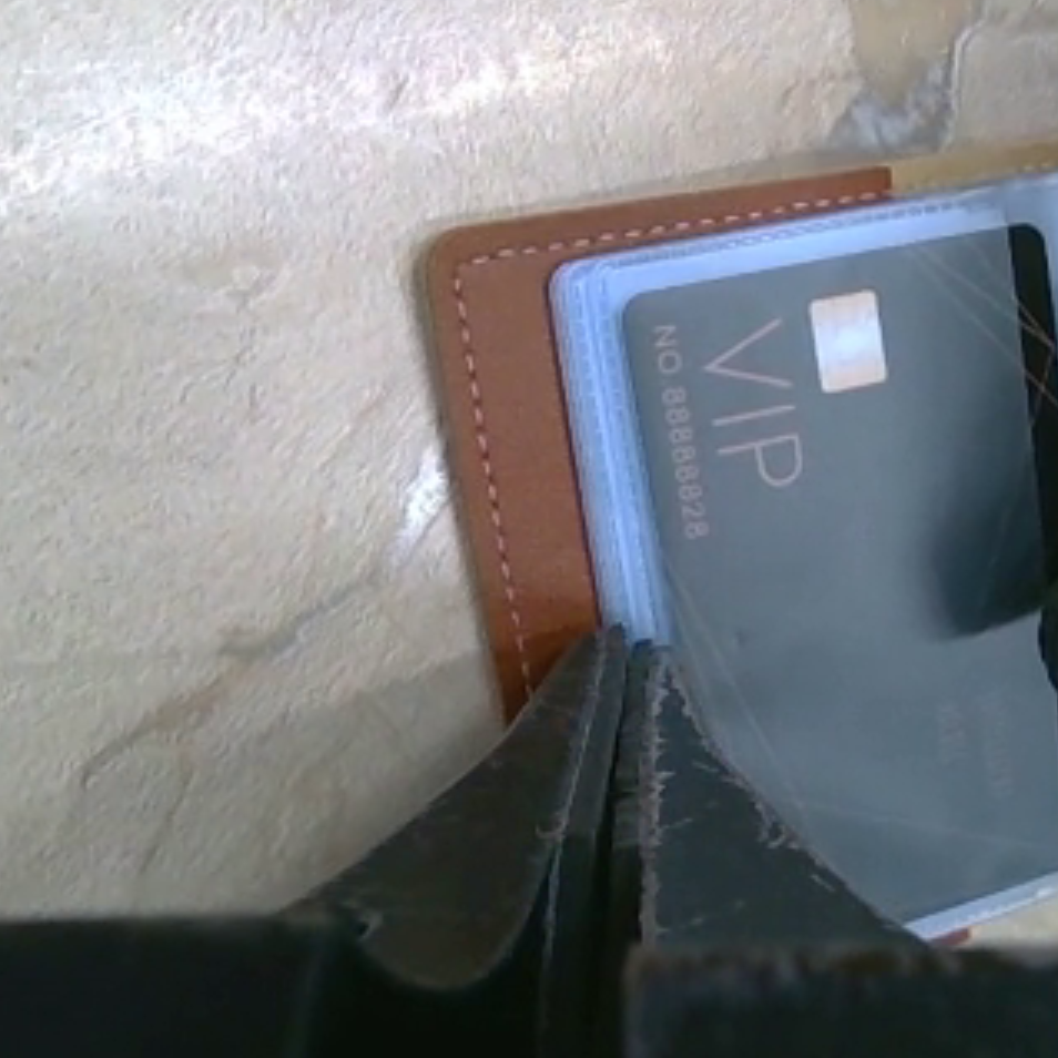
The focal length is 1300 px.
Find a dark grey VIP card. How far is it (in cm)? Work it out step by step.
Pixel: (856, 427)
Opposite edges: (828, 264), (935, 921)
Apparent size = sqrt((935 - 828)^2 + (921 - 264)^2) = 666 px
Actual size ≈ 8.6 cm
Depth = focal length * actual size / apparent size = 1300 * 8.6 / 666 = 16.8 cm
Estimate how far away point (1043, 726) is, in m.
0.168
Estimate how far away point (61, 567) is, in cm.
12.6
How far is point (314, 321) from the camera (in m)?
0.135
